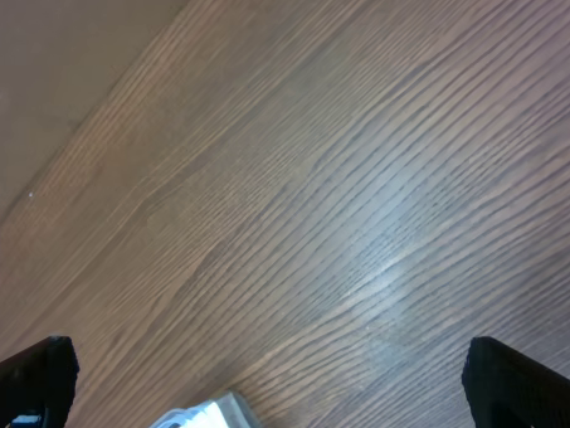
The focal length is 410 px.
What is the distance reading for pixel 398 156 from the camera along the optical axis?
0.370 m

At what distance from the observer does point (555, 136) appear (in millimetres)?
328

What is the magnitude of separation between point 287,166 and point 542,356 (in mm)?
265

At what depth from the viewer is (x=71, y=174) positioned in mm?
520

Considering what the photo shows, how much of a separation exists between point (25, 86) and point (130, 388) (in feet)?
1.170

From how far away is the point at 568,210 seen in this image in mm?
322

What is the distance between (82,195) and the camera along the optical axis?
1.671 ft

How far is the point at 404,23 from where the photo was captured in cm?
37.6

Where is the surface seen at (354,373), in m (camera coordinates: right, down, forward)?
(0.062, 0.143, 0.371)

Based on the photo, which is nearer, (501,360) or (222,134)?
(501,360)

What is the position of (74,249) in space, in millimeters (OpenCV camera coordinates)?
(-269, 46, 508)

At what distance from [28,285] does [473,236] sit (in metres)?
0.545

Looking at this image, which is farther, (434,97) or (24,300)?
(24,300)

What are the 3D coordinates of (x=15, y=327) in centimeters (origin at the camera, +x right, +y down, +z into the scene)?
(-36.9, 15.6, 53.9)

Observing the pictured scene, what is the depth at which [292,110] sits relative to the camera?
41.1 centimetres

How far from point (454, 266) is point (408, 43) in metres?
0.202

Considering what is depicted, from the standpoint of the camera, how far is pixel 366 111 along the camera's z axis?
38.3 cm

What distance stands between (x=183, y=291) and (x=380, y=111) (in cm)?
27.6

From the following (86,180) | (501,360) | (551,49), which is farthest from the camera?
(86,180)

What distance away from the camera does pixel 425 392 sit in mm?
348

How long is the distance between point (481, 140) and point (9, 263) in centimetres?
60.3

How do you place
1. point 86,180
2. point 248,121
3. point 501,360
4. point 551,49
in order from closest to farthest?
point 501,360 → point 551,49 → point 248,121 → point 86,180

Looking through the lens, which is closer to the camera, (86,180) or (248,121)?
(248,121)
